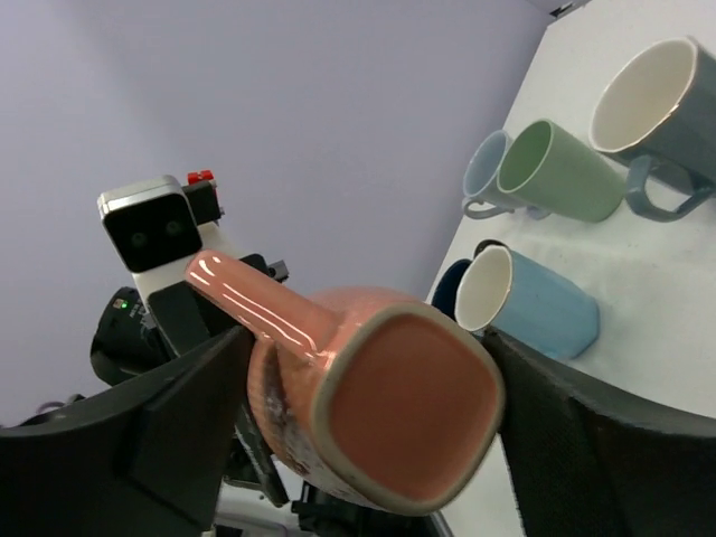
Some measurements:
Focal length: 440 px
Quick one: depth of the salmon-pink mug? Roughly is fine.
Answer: 11 cm
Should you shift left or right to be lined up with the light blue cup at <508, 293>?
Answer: right
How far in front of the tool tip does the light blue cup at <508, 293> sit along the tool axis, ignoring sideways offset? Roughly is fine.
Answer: 13 cm
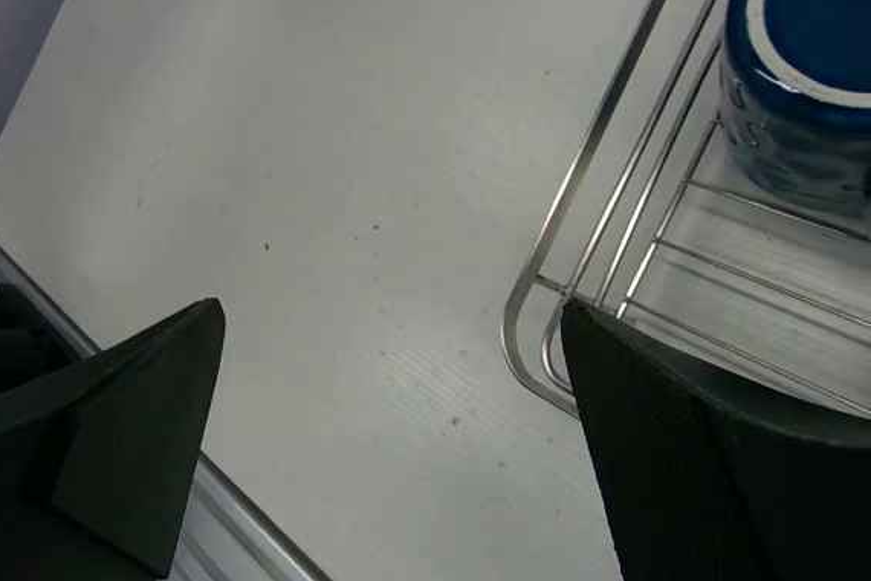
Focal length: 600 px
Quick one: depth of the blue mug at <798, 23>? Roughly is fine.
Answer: 18 cm
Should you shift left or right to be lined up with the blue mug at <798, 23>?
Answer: right
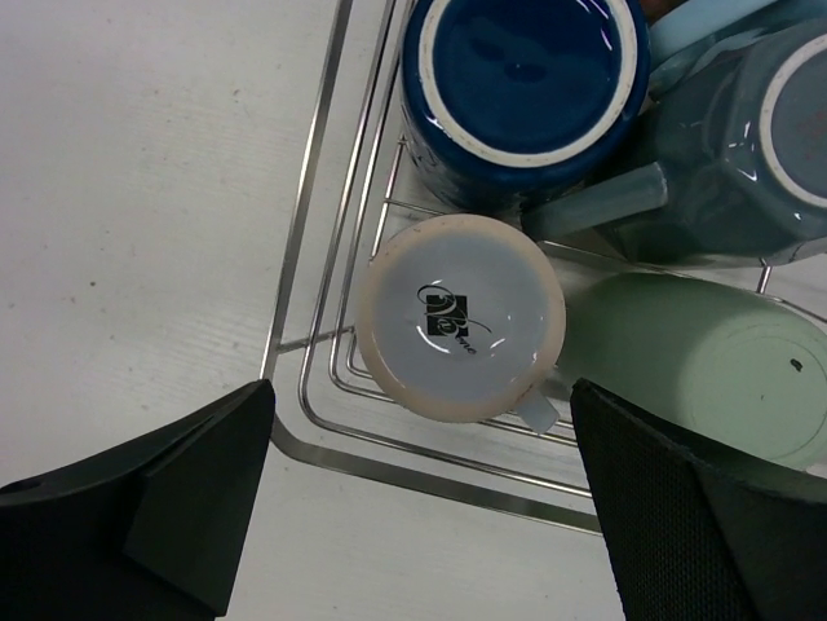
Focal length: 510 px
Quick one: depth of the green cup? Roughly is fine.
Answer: 15 cm
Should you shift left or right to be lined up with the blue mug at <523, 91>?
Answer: right
